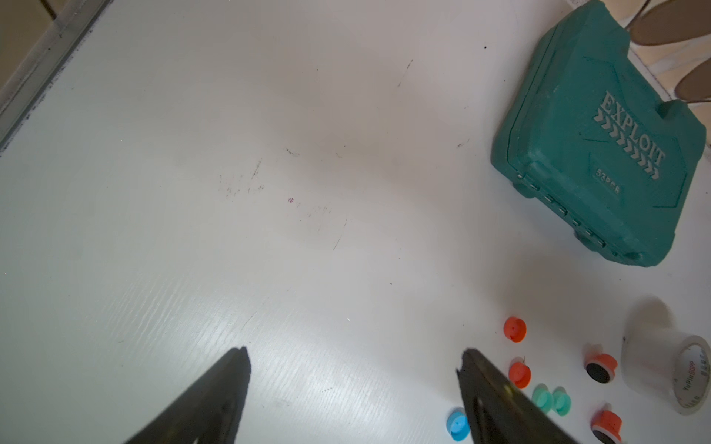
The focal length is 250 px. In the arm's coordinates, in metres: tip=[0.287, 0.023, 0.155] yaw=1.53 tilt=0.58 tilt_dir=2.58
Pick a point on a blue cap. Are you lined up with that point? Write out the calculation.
Blue cap: pixel (457, 424)
Going straight down, the gripper lands at: (306, 282)
Gap right in the image ≈ 0.168 m
Gap up in the image ≈ -0.160 m
Image right, in the arm's axes = (cos(yaw), sin(yaw)) = (cos(1.53), sin(1.53)) = (0.041, 0.999)
Image up, in the arm's axes = (-sin(yaw), cos(yaw)) = (-0.999, 0.041)
Move = gap right × image right + gap up × image up = 0.168 × (0.041, 0.999) + (-0.160) × (-0.999, 0.041) = (0.167, 0.161) m
New position = tip + move = (0.287, 0.023) + (0.167, 0.161) = (0.454, 0.184) m
Distance to move = √(0.167² + 0.161²) = 0.232 m
Lined up (within 0.02 m)? 0.232 ≥ 0.02, so no
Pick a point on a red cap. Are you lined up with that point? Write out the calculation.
Red cap: pixel (514, 326)
Going straight down, the gripper lands at: (306, 282)
Gap right in the image ≈ 0.246 m
Gap up in the image ≈ -0.064 m
Image right, in the arm's axes = (cos(yaw), sin(yaw)) = (cos(1.53), sin(1.53)) = (0.041, 0.999)
Image up, in the arm's axes = (-sin(yaw), cos(yaw)) = (-0.999, 0.041)
Move = gap right × image right + gap up × image up = 0.246 × (0.041, 0.999) + (-0.064) × (-0.999, 0.041) = (0.074, 0.243) m
New position = tip + move = (0.287, 0.023) + (0.074, 0.243) = (0.361, 0.266) m
Distance to move = √(0.074² + 0.243²) = 0.254 m
Lined up (within 0.02 m)? 0.254 ≥ 0.02, so no
